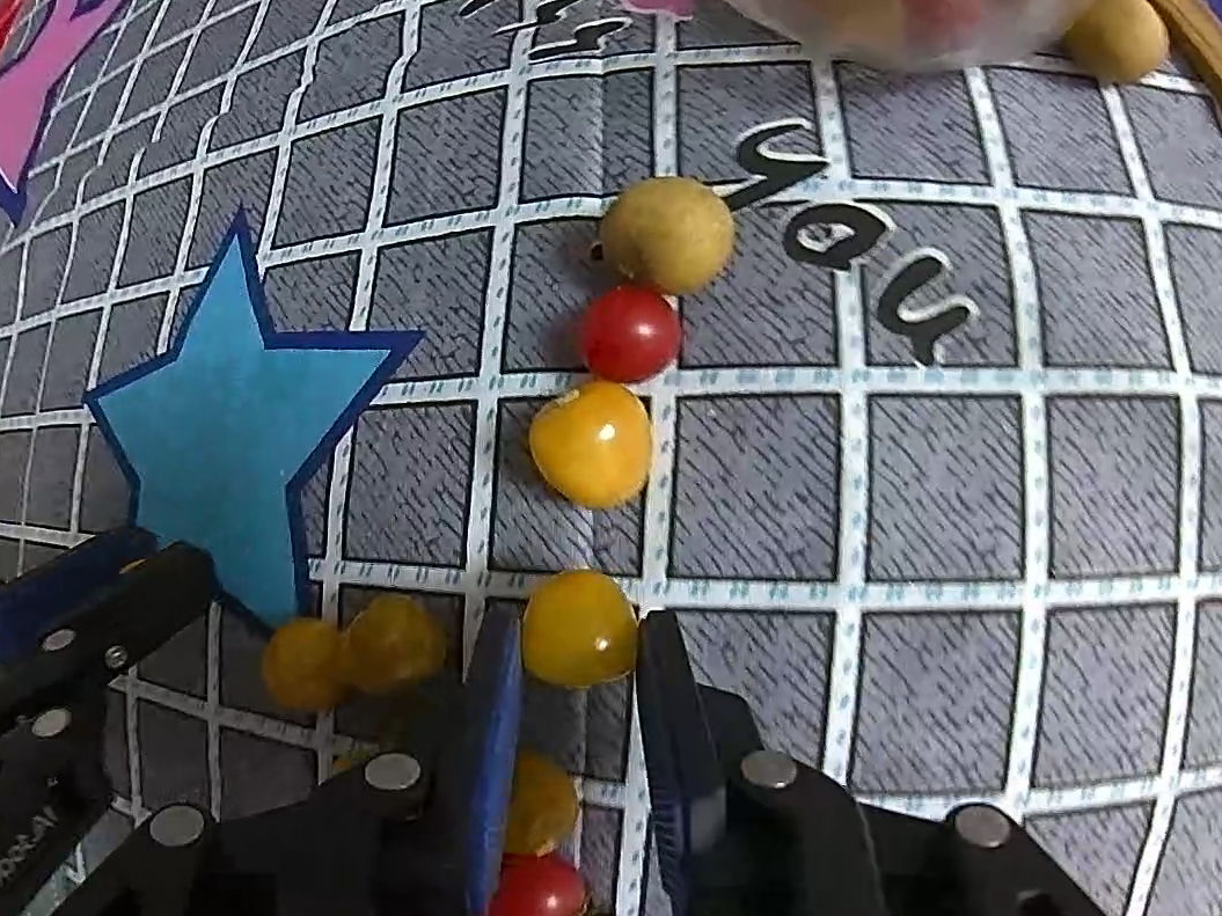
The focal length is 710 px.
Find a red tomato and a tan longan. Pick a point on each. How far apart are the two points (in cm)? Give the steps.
Red tomato: at (630, 334), depth ≈ 13.4 cm
Tan longan: at (668, 235), depth ≈ 12.9 cm
Gap across the image ≈ 2.0 cm
Depth gap = 13.4 - 12.9 = 0.5 cm
Total distance = sqrt(gap across the image^2 + depth gap^2) = sqrt(2.0^2 + 0.5^2) = 2.1 cm
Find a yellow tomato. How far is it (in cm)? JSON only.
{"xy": [593, 440], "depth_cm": 13.0}
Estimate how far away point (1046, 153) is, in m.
0.127
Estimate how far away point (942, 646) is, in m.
0.121
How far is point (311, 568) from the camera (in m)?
0.165
